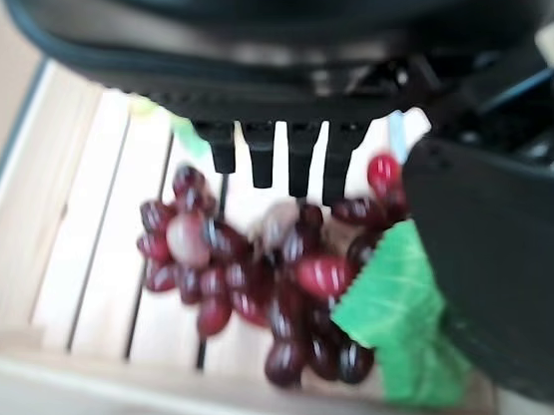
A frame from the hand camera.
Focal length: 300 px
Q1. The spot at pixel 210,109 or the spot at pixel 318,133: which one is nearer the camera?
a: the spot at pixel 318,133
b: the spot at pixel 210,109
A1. b

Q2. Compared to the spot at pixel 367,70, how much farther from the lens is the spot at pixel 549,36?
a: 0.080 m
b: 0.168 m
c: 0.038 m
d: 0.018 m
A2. a

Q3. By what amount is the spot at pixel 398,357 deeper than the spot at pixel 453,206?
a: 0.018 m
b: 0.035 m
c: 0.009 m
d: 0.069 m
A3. d

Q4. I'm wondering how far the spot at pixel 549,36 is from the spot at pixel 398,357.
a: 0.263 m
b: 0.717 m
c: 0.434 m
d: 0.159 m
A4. d

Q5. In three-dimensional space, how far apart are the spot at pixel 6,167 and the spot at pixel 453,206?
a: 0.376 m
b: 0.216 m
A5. a

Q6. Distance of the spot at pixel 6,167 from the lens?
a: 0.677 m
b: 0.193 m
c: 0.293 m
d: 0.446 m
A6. c

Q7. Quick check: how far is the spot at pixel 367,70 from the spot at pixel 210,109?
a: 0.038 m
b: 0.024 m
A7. a

